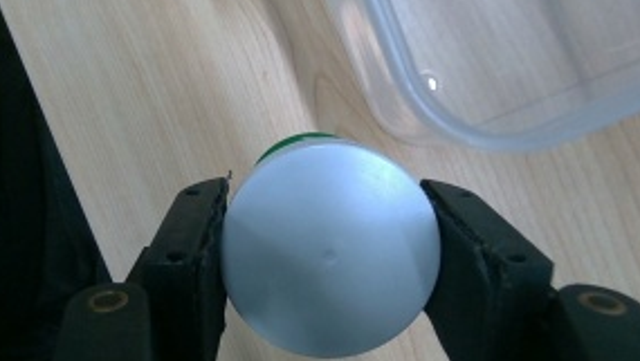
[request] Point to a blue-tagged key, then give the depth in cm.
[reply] There isn't a blue-tagged key in this view.
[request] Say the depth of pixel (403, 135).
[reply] I'd estimate 24.0 cm.
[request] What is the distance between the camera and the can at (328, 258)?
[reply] Approximately 8.5 cm.
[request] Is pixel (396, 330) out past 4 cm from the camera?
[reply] Yes.
